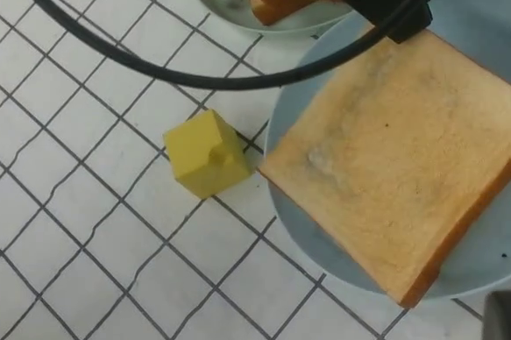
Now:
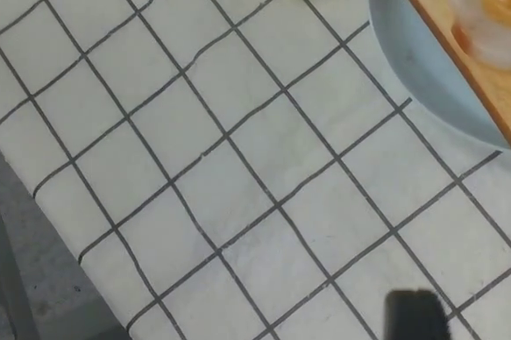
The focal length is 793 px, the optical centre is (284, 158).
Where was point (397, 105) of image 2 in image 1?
[316, 280]
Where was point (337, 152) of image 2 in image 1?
[271, 335]
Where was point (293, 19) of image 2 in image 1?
[215, 224]
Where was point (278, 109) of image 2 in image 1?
[212, 306]
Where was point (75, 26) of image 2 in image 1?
[30, 272]
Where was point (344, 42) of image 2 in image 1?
[262, 234]
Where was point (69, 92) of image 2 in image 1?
[29, 333]
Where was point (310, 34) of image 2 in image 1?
[232, 233]
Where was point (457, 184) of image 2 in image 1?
out of view
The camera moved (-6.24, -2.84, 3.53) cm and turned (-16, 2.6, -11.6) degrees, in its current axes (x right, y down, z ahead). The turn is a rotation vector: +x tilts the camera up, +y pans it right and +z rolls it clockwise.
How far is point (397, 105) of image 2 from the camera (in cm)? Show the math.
In image 1: (316, 280)
Lens distortion: small
Without the rotation = (316, 280) rotated by (16, -2.6, 11.6) degrees = (277, 59)
Disparity in x = 277 − 397 = -120 px
Pixels from centre = 277 − 284 = -7 px
Depth = (focal length × move right − pixels from centre × move ahead) / disparity = (793 × (-6.24) − (-7) × 3.53) / (-120) = (-4948.32 − (-24.71)) / (-120) = -4923.61 / (-120) = 41.0 cm
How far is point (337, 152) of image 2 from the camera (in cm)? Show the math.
In image 1: (271, 335)
Lens distortion: small
Without the rotation = (271, 335) rotated by (16, -2.6, 11.6) degrees = (223, 103)
Disparity in x = 223 − 337 = -114 px
Pixels from centre = 223 − 284 = -61 px
Depth = (focal length × move right − pixels from centre × move ahead) / disparity = (793 × (-6.24) − (-61) × 3.53) / (-114) = (-4948.32 − (-215.33)) / (-114) = -4732.99 / (-114) = 41.5 cm
